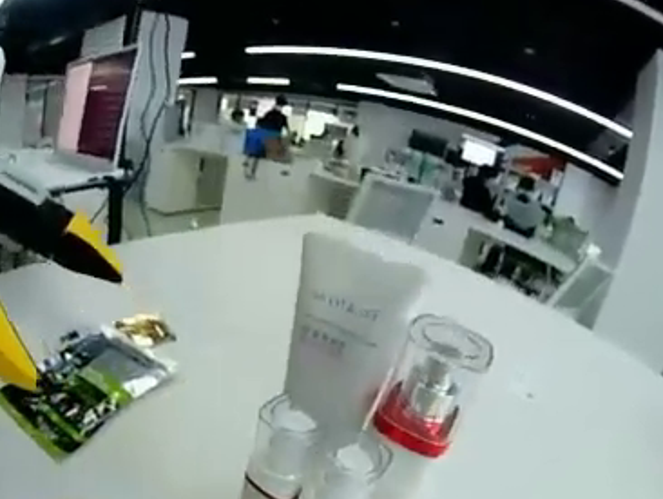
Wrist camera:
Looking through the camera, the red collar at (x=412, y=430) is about 5.9in away.
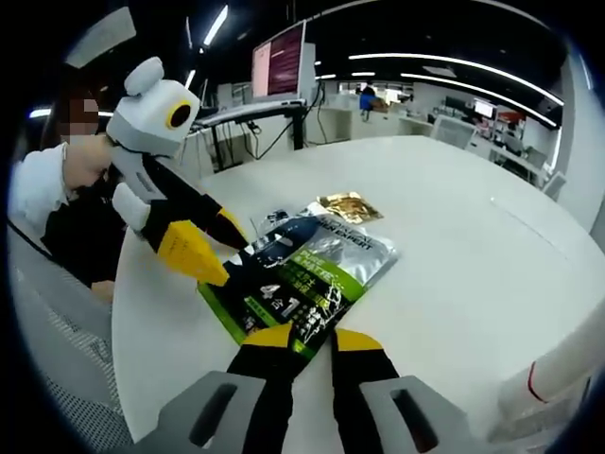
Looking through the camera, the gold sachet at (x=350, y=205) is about 9.9in away.
